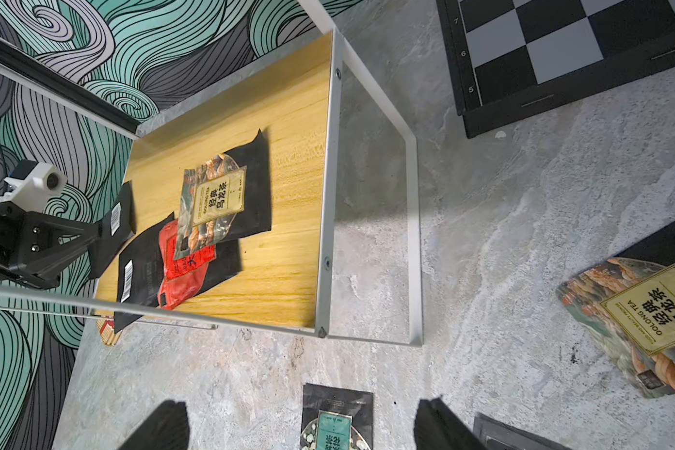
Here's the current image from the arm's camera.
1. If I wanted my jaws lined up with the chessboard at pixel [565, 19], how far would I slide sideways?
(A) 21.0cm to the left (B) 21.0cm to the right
B
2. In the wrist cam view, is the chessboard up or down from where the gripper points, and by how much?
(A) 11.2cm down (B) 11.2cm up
B
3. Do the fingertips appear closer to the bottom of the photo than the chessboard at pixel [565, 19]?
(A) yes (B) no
A
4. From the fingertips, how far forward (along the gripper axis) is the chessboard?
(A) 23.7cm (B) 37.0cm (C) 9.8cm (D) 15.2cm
A
